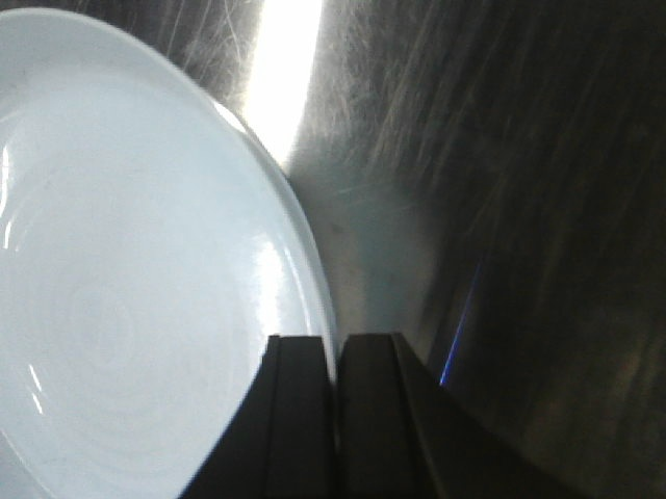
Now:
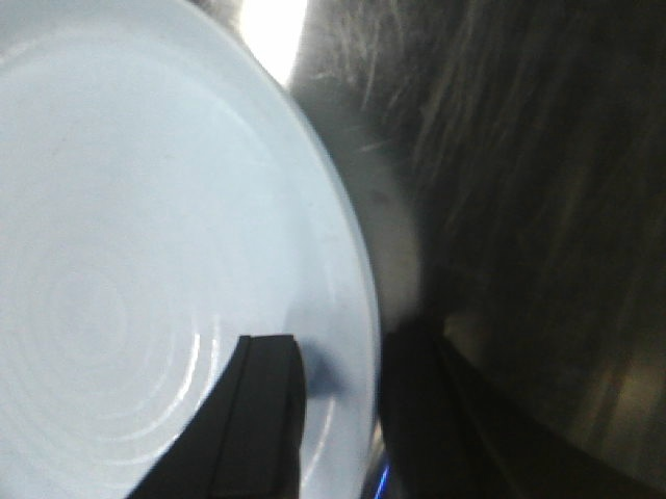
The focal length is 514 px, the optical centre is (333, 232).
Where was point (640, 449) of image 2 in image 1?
[508, 397]
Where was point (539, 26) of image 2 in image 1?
[434, 119]
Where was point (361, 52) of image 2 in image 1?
[324, 134]
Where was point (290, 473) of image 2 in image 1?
on the gripper
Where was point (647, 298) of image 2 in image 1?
[506, 293]
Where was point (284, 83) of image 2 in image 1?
[273, 153]
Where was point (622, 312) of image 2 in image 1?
[491, 303]
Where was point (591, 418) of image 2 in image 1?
[475, 376]
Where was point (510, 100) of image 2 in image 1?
[418, 165]
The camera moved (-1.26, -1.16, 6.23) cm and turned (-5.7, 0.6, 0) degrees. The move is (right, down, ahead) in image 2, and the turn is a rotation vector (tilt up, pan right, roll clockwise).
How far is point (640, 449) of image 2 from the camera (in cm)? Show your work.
In image 1: (508, 397)
Lens distortion: small
Corrected for the turn = (508, 397) rotated by (5.7, -0.6, 0) degrees = (498, 342)
Shift in x = 498 - 640 = -142 px
Pixels from centre = 498 - 333 = 165 px
Depth = (focal length * move right - pixels from centre * move ahead) / shift = (514 * (-1.26) - 165 * 6.23) / (-142) = (-647.64 - 1027.95) / (-142) = -1675.59 / (-142) = 11.8 cm
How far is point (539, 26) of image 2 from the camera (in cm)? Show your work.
In image 1: (434, 119)
Lens distortion: small
Corrected for the turn = (434, 119) rotated by (5.7, -0.6, 0) degrees = (431, 64)
Shift in x = 431 - 539 = -108 px
Pixels from centre = 431 - 333 = 98 px
Depth = (focal length * move right - pixels from centre * move ahead) / shift = (514 * (-1.26) - 98 * 6.23) / (-108) = (-647.64 - 610.54) / (-108) = -1258.18 / (-108) = 11.6 cm
